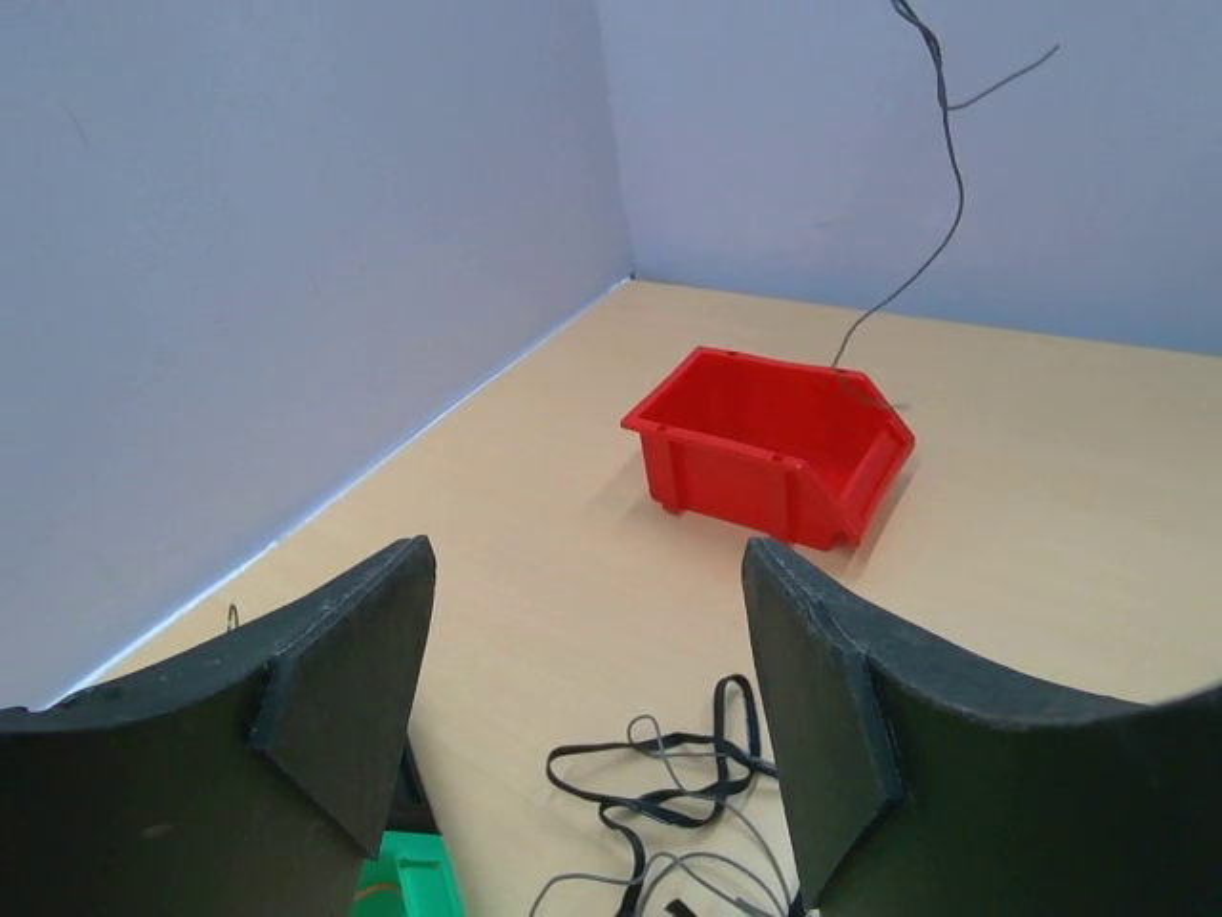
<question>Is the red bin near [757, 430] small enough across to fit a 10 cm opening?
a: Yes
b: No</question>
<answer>b</answer>
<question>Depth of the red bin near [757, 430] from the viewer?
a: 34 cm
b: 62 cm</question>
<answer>b</answer>
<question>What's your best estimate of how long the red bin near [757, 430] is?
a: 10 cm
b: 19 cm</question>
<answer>b</answer>
